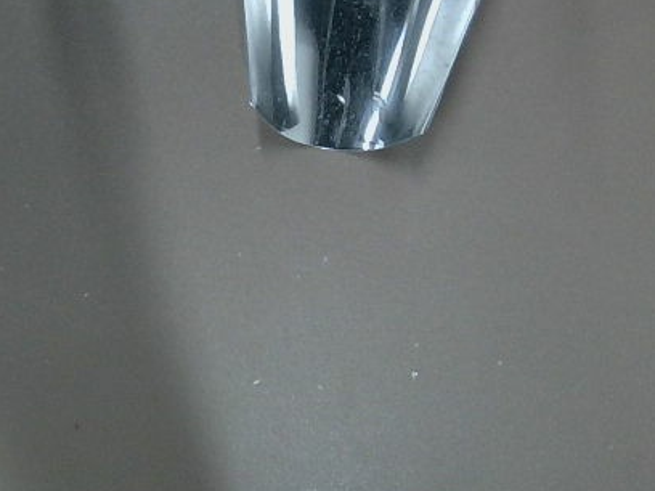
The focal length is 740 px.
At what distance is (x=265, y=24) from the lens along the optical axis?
275mm

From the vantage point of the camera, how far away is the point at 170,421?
317 mm

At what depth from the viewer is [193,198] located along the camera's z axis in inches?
11.91

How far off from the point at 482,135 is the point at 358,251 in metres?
0.069

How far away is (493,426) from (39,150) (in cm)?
22.4

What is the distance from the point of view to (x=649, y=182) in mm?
315

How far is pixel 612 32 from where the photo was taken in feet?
0.996

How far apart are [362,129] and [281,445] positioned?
0.457ft

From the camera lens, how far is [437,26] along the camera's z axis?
28.0cm

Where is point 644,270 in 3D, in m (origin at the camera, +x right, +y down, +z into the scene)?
(0.133, 0.010, 0.321)

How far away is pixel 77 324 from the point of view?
30.7 centimetres

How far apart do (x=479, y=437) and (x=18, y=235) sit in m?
0.213

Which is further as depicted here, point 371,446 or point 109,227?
point 371,446

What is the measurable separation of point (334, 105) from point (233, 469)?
0.529 ft

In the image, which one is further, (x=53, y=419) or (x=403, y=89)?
(x=53, y=419)

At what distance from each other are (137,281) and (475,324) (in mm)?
144

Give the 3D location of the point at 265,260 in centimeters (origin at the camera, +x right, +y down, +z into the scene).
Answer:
(-2.6, 0.6, 30.9)

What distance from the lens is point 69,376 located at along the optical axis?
0.310 meters

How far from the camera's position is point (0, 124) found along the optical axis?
11.49 inches

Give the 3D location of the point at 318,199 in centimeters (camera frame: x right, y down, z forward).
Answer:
(-0.4, -1.9, 30.6)

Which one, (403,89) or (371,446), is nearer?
(403,89)
